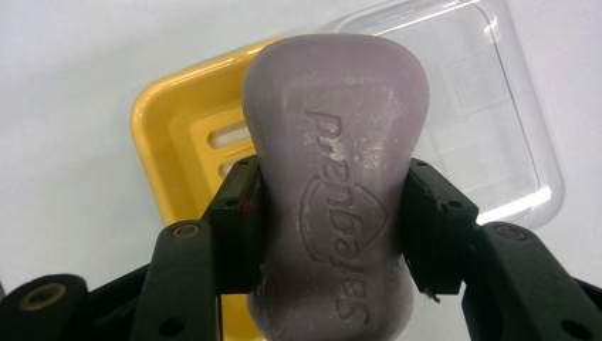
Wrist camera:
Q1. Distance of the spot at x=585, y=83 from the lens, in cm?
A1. 16.8

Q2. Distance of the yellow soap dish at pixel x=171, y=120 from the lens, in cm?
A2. 15.0

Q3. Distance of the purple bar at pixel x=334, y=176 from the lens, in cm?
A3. 7.5

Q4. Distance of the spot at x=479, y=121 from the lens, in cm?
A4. 16.9

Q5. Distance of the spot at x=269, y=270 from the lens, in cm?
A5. 8.2

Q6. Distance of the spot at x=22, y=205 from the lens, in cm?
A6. 17.5

